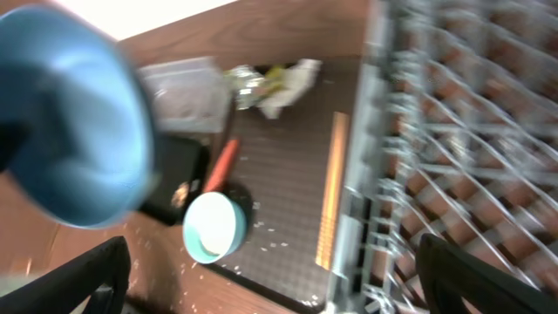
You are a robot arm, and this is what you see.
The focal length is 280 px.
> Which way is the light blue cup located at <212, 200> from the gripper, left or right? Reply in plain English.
From what I can see, left.
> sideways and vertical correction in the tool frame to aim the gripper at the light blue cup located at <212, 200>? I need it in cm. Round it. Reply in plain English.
Go 12 cm to the left and 22 cm down.
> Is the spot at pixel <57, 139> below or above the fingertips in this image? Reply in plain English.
The spot at pixel <57, 139> appears above the fingertips in the image.
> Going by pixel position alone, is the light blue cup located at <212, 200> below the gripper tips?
No.
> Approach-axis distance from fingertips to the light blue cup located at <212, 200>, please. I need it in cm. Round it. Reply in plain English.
Around 36 cm to go.
